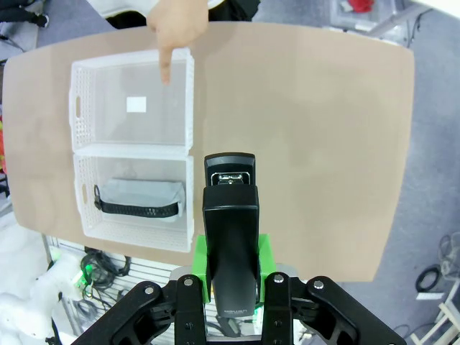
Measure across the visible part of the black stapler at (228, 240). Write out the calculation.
Real size ≈ 2.4 cm
Edge pixels: (206, 241), (258, 240)
Apparent size = √((258 − 206)² + (241 − 240)²) = 52 px
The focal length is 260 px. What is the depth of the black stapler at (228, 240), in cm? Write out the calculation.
Depth = focal length × real size / apparent size = 260 × 2.4 / 52 = 12.0 cm
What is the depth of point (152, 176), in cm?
59.8
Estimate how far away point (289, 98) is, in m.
0.52
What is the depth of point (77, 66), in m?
0.48
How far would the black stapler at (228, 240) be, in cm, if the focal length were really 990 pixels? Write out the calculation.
Depth = focal length × real size / apparent size = 990 × 2.4 / 52 = 45.7 cm
